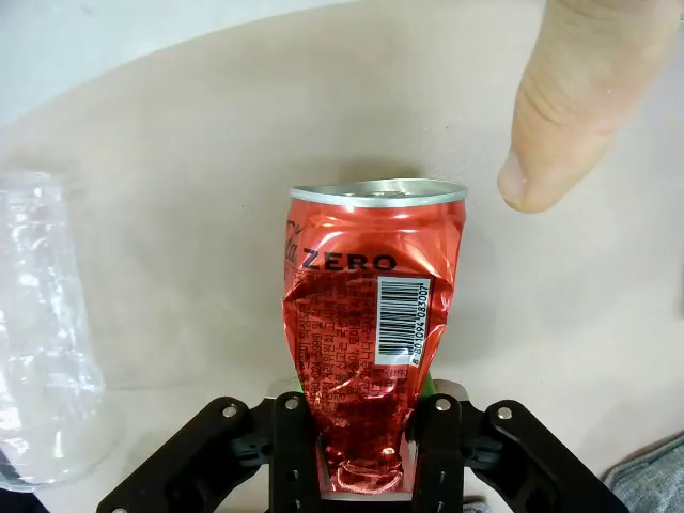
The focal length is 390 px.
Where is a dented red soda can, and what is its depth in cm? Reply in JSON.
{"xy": [370, 309], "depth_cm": 9.3}
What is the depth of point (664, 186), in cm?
13.1
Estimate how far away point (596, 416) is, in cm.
17.4
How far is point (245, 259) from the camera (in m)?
0.145
